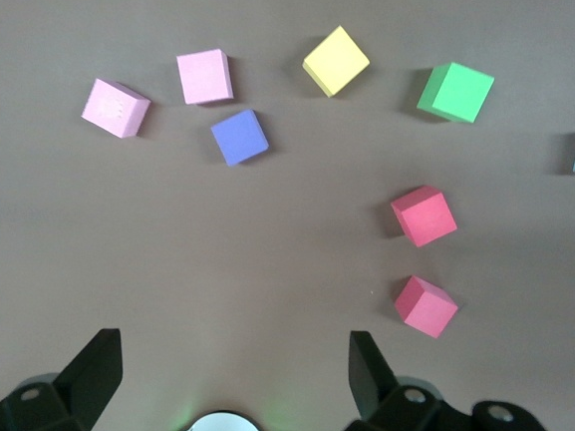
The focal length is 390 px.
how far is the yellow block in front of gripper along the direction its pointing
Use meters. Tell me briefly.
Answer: Approx. 0.364 meters.
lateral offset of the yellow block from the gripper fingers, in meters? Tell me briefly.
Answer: 0.112 meters right.
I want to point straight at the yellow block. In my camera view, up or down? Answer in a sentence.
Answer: The gripper should go up.
